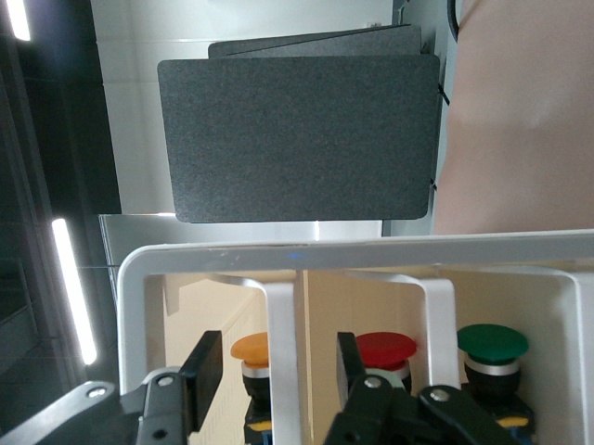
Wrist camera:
closer to camera (the spot at pixel (540, 51) vs the spot at pixel (487, 56))	the spot at pixel (540, 51)
closer to camera (the spot at pixel (195, 412) vs the spot at pixel (547, 176))	the spot at pixel (195, 412)
closer to camera (the spot at pixel (297, 295) vs the spot at pixel (513, 386))	the spot at pixel (297, 295)
lens-to-spot at pixel (548, 402) distance	7.3 in
the spot at pixel (297, 295) distance from the spot at pixel (513, 386)	5.6 in
